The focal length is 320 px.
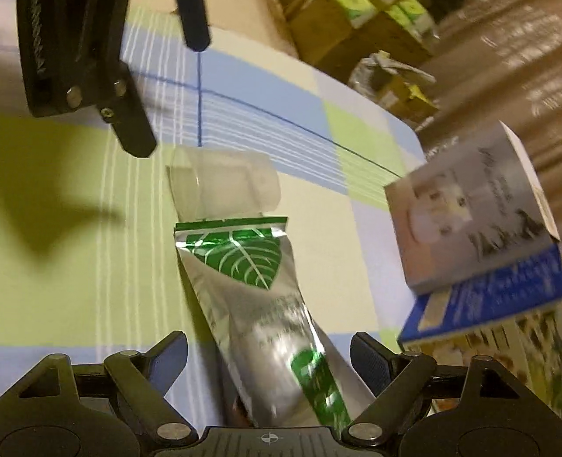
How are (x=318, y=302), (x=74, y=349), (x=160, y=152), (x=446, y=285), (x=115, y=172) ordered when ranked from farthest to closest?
(x=446, y=285) → (x=318, y=302) → (x=160, y=152) → (x=115, y=172) → (x=74, y=349)

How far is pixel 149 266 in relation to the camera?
16.7 cm

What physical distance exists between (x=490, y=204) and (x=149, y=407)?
0.359m

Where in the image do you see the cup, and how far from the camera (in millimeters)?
(222, 184), 227 millimeters

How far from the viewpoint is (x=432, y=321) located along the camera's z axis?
30.2 cm

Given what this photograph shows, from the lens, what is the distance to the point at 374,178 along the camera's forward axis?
1.286 ft

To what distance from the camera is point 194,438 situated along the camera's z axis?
2.07 inches

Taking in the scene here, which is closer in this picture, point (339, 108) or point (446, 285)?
point (446, 285)

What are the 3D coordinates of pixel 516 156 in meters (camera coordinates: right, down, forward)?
(0.256, -0.085, 0.284)

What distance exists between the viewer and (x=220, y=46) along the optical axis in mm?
302

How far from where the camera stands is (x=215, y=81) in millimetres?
271

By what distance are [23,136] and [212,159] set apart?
0.133m

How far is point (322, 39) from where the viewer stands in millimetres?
968

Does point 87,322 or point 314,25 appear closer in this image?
point 87,322

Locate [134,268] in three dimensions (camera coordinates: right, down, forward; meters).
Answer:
(-0.077, 0.020, 0.160)

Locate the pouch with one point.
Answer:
(253,298)

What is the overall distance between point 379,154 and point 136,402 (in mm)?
437

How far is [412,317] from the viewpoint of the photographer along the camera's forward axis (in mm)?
328

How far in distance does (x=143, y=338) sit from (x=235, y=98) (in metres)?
0.220
